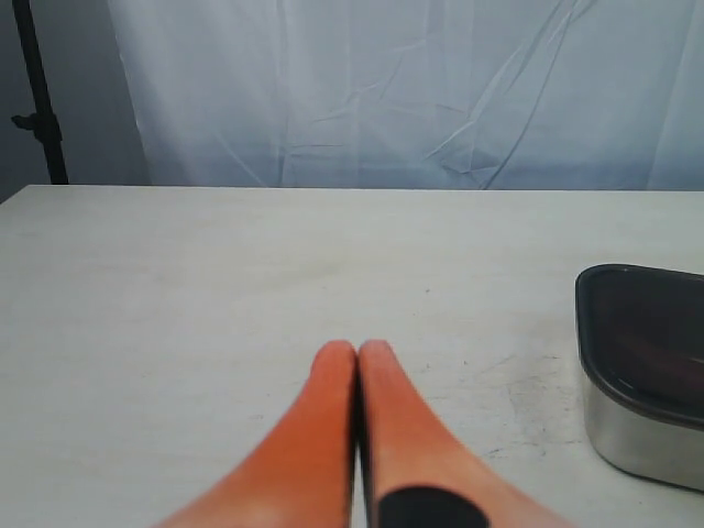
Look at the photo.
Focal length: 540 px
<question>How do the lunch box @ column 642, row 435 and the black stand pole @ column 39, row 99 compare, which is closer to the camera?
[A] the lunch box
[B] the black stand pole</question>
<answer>A</answer>
